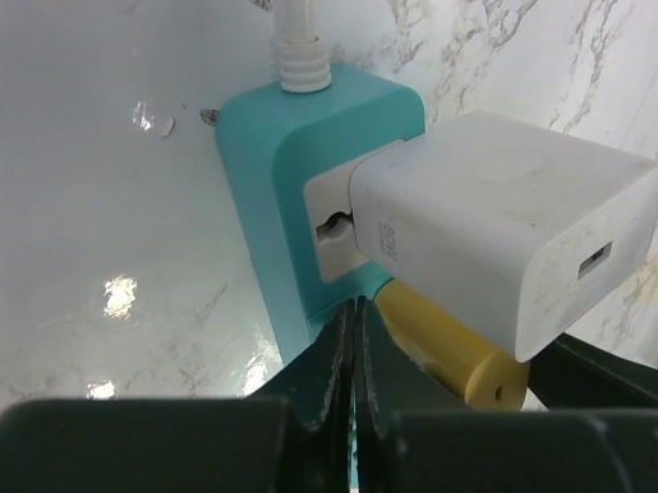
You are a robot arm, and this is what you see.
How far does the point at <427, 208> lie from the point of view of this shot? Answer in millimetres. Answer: 108
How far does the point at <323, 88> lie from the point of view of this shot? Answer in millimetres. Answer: 130
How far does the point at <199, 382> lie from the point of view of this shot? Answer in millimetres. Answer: 172
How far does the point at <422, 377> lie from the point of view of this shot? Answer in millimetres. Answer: 87
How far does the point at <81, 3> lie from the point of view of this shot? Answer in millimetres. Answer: 108
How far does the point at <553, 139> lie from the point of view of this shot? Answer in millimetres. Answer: 120
